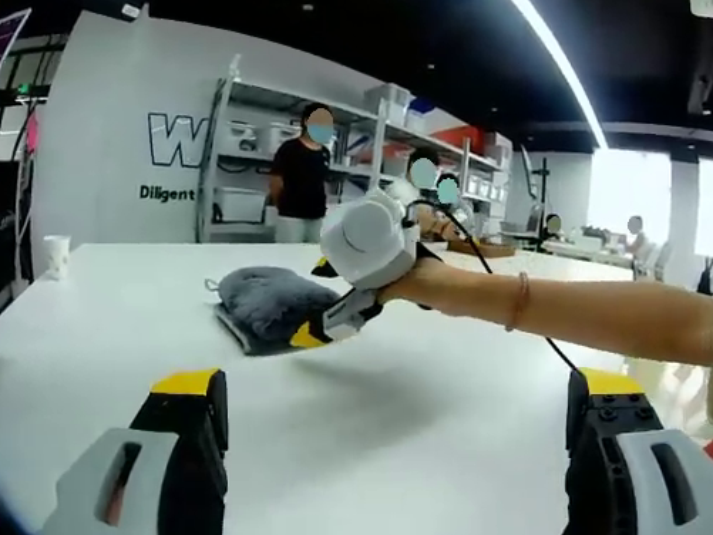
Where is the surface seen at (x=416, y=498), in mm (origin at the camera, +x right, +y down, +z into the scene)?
(33, 156, 155)

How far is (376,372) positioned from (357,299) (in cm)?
10.1

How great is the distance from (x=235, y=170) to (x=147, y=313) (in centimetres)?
251.9

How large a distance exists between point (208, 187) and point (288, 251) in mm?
1259

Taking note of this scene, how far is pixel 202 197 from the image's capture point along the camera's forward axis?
2397 millimetres

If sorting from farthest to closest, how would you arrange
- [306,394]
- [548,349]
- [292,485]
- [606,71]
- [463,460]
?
[606,71] > [548,349] > [306,394] > [463,460] > [292,485]

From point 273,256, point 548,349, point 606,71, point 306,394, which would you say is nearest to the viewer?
point 306,394

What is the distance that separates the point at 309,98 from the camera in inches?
88.50

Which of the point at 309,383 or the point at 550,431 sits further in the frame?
the point at 309,383

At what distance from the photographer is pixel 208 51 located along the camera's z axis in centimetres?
204.5

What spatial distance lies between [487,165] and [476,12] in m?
2.705

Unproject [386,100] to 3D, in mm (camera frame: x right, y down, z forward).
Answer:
(259, -1635, 2631)

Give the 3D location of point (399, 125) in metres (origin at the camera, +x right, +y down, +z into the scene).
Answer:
(0.422, -1.477, 2.890)

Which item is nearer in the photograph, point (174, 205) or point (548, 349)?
point (548, 349)

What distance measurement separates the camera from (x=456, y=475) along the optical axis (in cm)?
17.3

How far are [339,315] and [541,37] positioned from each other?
110.20 inches

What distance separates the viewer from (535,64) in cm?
249.6

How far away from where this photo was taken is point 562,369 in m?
0.316

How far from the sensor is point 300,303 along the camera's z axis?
14.90 inches

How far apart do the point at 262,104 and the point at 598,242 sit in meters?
4.165

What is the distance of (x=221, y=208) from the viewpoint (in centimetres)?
224.4

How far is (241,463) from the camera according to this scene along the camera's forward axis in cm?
17.3

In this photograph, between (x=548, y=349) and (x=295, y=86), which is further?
(x=295, y=86)
